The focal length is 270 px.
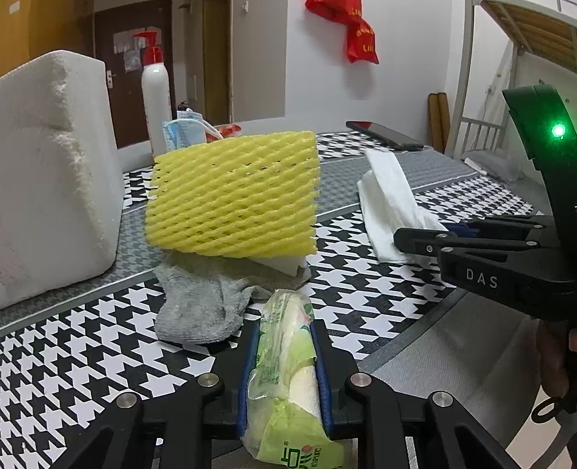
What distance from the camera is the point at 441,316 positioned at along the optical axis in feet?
0.49

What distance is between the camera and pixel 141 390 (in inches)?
4.16

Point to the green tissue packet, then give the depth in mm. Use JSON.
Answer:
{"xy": [288, 385], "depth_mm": 79}

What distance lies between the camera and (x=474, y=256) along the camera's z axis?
0.11 meters

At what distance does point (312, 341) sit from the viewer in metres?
0.10

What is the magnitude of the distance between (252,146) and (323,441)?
14.9 centimetres

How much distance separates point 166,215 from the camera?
16.0 centimetres

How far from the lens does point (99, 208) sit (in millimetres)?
160

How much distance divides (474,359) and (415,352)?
42mm

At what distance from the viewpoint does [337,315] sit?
0.15m

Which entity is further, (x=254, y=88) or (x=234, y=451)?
(x=254, y=88)

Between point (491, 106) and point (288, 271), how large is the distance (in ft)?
8.04

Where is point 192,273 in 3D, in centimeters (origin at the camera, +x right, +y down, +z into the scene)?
(-6.1, 2.4, 16.3)

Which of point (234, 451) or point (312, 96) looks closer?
point (234, 451)

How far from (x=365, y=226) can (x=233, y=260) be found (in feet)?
0.40

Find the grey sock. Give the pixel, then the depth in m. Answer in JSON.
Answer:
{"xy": [205, 299], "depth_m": 0.146}

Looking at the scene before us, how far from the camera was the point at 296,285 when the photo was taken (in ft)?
0.55

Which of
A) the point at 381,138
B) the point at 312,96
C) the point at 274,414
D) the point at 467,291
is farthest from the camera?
the point at 312,96

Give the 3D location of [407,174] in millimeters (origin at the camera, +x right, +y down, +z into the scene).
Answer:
(163, -84, 343)
